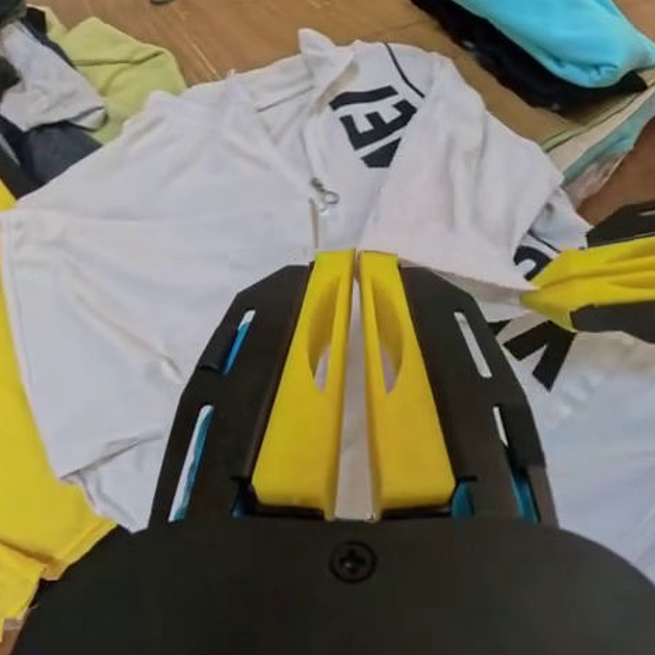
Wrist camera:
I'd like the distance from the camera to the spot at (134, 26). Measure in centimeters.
About 44.3 centimeters from the camera.
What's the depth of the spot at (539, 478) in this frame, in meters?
Somewhere near 0.065 meters.
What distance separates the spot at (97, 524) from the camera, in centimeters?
Estimated at 26.1 centimeters.
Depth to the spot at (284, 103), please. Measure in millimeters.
372 millimeters, roughly.
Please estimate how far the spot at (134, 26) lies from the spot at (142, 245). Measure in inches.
About 17.1 inches.
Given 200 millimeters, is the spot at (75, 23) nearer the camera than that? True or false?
false
